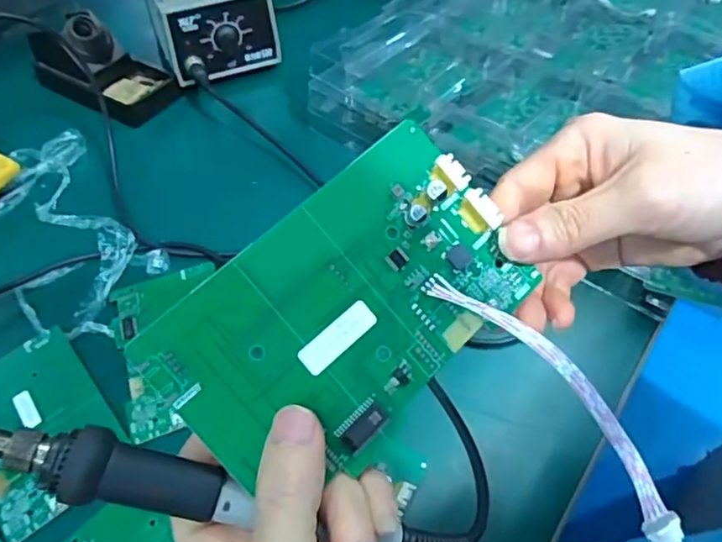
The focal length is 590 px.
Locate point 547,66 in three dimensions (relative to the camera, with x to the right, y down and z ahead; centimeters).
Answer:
(19.2, -21.0, 59.7)

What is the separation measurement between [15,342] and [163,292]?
0.358ft

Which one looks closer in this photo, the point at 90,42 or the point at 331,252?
the point at 331,252

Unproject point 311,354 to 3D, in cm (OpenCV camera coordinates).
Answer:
(-1.7, 2.8, 20.1)

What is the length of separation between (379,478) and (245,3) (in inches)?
21.25

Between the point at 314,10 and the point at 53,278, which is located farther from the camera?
the point at 314,10

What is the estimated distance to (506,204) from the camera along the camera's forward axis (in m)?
0.23

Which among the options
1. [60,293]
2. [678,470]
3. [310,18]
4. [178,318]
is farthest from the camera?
[678,470]

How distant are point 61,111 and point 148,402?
0.37 metres

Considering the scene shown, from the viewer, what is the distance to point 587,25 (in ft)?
2.13

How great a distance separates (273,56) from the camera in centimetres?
64.7

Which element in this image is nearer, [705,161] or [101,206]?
[705,161]

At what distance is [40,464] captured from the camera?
18.0 centimetres

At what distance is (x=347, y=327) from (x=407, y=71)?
0.45 m

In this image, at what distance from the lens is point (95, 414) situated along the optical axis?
0.40 m

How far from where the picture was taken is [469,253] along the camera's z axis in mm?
224

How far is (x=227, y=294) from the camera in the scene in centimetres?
19.7

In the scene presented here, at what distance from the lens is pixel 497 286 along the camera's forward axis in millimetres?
225

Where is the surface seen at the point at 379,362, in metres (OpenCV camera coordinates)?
(0.007, 0.032, 0.208)

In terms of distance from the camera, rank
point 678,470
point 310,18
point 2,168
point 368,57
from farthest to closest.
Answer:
point 678,470, point 310,18, point 368,57, point 2,168

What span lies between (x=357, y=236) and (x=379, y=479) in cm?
8.4

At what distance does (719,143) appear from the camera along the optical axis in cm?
21.6

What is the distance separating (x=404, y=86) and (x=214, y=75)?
0.691 ft
